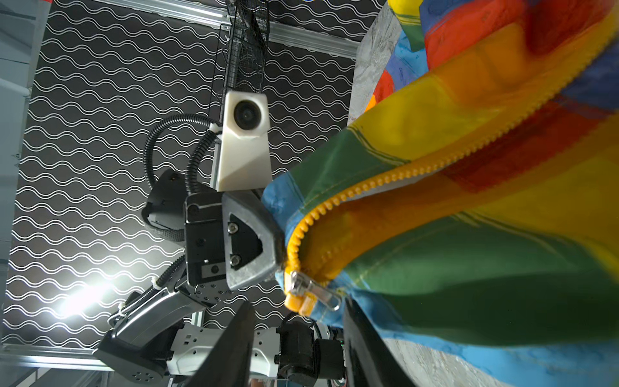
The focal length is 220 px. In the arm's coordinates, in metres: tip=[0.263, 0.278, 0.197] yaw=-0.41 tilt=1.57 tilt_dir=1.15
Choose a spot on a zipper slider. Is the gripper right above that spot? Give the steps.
Zipper slider: pixel (298, 284)
Where the gripper would land: (298, 311)
Gap right in the image ≈ 0.008 m
Gap up in the image ≈ 0.006 m
Image right, in the arm's axes = (cos(yaw), sin(yaw)) = (cos(-0.41), sin(-0.41)) = (0.917, -0.399)
Image up, in the arm's axes = (-sin(yaw), cos(yaw)) = (0.399, 0.917)
Move = gap right * image right + gap up * image up = 0.008 * (0.917, -0.399) + 0.006 * (0.399, 0.917) = (0.010, 0.002) m
Target = tip + move = (0.263, 0.278) + (0.010, 0.002) = (0.273, 0.280) m
Distance to move = sqrt(0.010^2 + 0.002^2) = 0.010 m
Lined up (within 0.02 m)? 0.010 < 0.02, so yes
